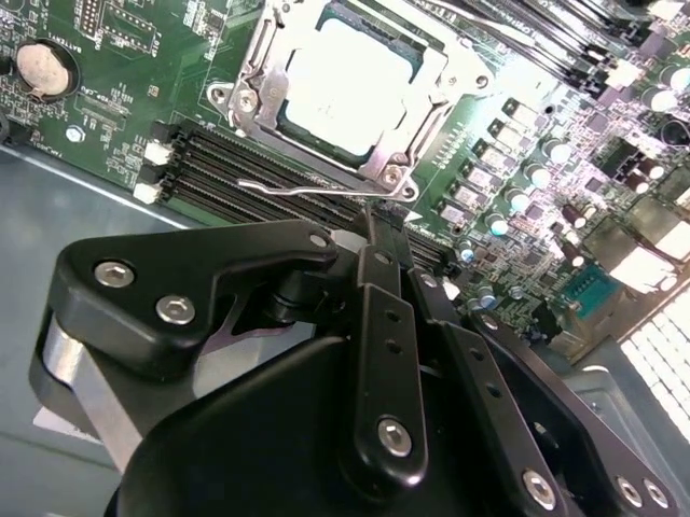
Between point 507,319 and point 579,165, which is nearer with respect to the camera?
point 579,165

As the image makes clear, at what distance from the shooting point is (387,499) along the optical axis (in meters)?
0.06

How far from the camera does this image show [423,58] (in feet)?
0.54

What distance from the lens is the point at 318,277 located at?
0.358 ft

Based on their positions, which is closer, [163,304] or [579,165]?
[163,304]

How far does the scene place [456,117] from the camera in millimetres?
180

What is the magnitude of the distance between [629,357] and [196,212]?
212 mm

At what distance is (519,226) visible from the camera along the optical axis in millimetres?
207

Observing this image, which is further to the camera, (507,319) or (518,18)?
(507,319)

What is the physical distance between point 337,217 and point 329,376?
0.436 ft

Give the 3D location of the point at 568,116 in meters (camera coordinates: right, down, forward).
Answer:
(0.095, -0.059, 0.179)

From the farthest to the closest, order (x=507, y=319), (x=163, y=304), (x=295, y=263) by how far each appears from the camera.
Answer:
1. (x=507, y=319)
2. (x=295, y=263)
3. (x=163, y=304)

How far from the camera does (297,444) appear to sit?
0.06 m

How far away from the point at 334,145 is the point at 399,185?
34 mm

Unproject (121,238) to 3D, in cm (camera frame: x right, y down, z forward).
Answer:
(-4.2, -0.3, 8.0)

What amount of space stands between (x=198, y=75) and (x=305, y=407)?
0.15 meters

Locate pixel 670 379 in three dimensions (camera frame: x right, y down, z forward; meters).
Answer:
(0.132, 0.050, 0.171)

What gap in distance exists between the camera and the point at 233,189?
0.653 ft

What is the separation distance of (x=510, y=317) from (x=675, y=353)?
0.257 ft

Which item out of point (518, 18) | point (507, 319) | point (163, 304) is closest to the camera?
point (163, 304)

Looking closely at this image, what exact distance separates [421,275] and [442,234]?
0.295 feet

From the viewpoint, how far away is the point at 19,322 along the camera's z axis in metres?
0.13

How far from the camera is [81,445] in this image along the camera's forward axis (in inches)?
4.49
